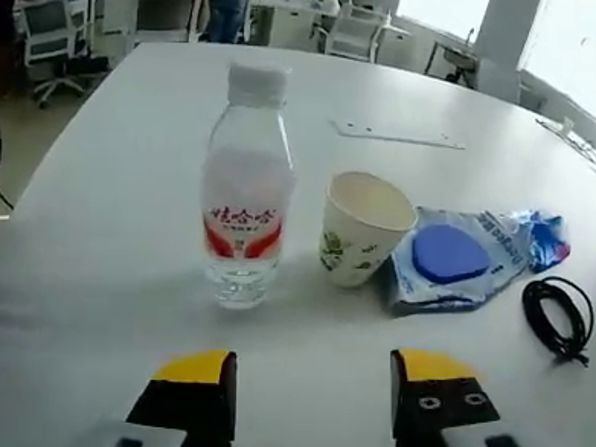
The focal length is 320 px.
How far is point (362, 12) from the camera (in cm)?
272.7
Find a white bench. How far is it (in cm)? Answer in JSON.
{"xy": [124, 171], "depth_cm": 32.6}
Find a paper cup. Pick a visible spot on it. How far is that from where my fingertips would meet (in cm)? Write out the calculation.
Where the fingertips would meet: at (308, 336), depth ≈ 12.4 cm
Paper cup: at (360, 228), depth ≈ 22.3 cm
Ahead = object depth - fingertip depth = 22.3 - 12.4 = 9.9 cm
Right of the fingertips ≈ 3.4 cm
Down from the fingertips ≈ -4.0 cm
Total distance = sqrt(ahead^2 + right^2 + down^2) = sqrt(9.9^2 + 3.4^2 + (-4.0)^2) = 11.2 cm
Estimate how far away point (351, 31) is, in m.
2.76
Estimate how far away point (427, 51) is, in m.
3.37
